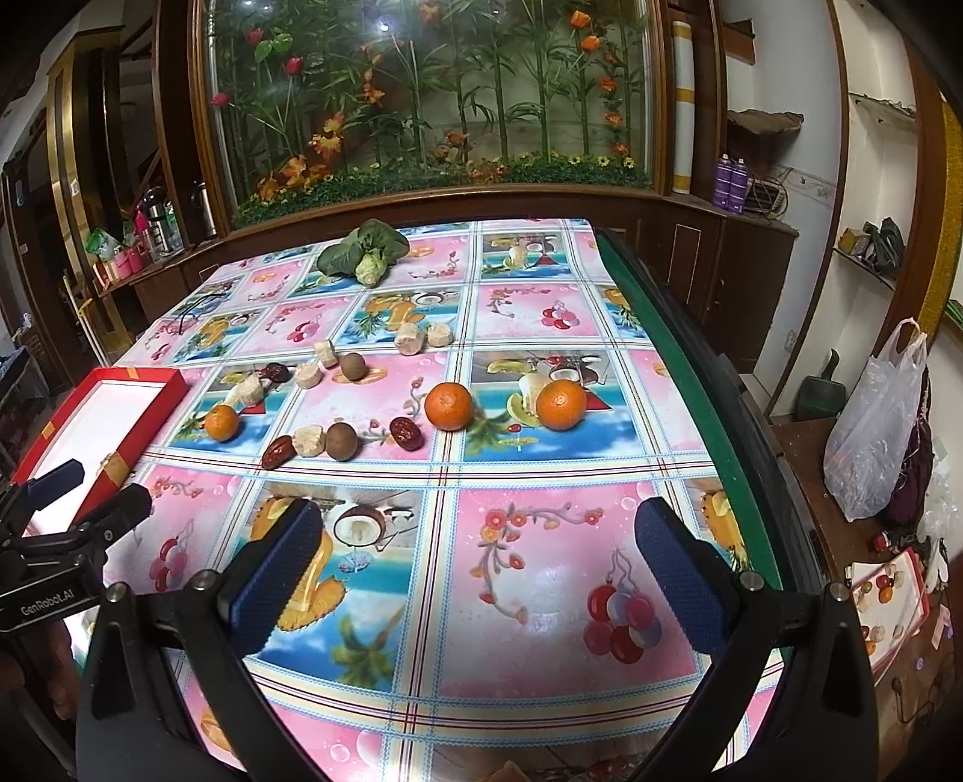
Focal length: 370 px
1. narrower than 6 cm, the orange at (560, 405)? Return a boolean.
True
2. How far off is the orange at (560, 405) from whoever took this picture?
It's 242 mm away.
